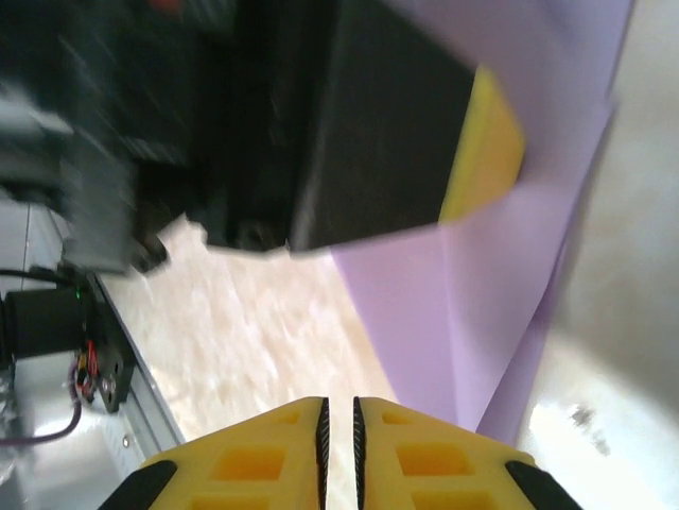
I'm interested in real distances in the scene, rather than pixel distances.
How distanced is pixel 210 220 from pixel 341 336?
0.10m

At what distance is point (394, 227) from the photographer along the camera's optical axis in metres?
0.10

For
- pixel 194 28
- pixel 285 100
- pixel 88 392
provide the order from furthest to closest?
pixel 88 392 > pixel 285 100 > pixel 194 28

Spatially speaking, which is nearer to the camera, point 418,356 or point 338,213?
point 338,213

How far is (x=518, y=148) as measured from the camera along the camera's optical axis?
0.377ft

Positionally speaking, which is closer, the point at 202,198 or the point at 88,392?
the point at 202,198

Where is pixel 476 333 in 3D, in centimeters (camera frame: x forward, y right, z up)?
(13.5, 4.5, -2.4)

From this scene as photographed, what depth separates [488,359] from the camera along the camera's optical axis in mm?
133

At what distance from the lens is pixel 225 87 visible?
83 mm

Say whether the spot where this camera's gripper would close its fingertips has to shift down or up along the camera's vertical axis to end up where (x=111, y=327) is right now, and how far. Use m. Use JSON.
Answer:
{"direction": "down", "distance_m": 0.023}

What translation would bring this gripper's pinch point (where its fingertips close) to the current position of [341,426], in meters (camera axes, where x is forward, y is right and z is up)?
(0.086, 0.000, -0.037)

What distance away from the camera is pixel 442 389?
145 millimetres

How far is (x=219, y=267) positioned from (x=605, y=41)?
0.20 metres

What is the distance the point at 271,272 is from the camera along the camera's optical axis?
0.21m

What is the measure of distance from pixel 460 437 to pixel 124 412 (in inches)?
14.35

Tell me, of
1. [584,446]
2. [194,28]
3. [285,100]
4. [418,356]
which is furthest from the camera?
[418,356]

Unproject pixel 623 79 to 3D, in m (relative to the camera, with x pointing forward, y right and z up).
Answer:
(0.105, 0.072, 0.046)

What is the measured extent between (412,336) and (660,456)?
0.08m

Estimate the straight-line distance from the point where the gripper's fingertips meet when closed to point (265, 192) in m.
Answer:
0.05

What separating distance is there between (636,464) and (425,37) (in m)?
0.12

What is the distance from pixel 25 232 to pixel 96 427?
1.197 feet

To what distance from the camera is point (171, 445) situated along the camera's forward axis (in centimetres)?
29.9

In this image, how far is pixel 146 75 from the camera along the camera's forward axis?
0.205 ft

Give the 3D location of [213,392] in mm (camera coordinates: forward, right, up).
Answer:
(254, -77, -81)

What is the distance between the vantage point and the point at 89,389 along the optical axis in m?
0.39

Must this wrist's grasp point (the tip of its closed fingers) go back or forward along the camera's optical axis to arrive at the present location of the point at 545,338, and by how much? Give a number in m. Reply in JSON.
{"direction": "forward", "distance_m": 0.027}

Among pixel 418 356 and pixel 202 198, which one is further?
pixel 418 356
